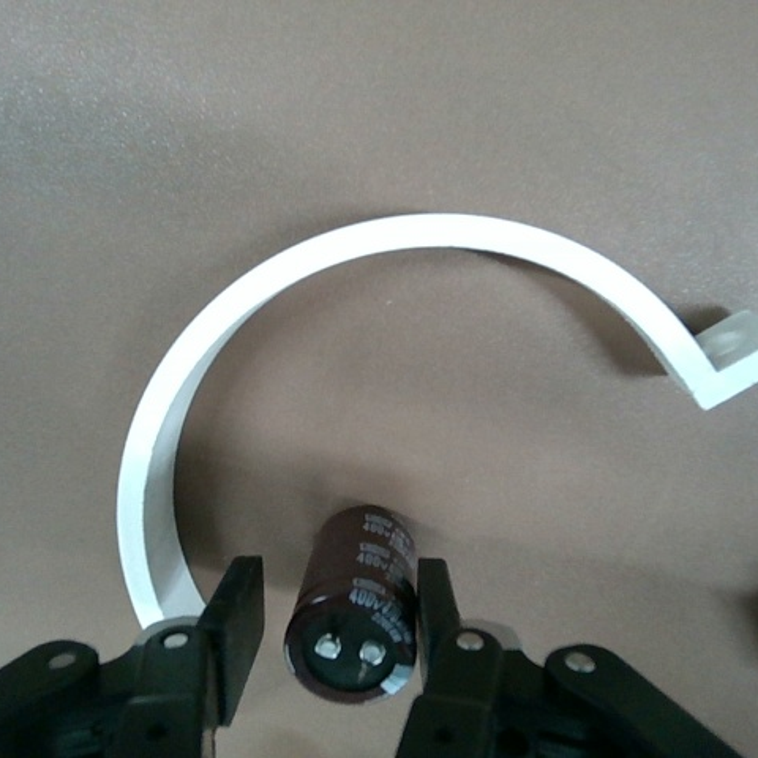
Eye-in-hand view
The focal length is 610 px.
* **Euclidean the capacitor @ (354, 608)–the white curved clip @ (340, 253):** 8 cm
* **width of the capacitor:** 3 cm
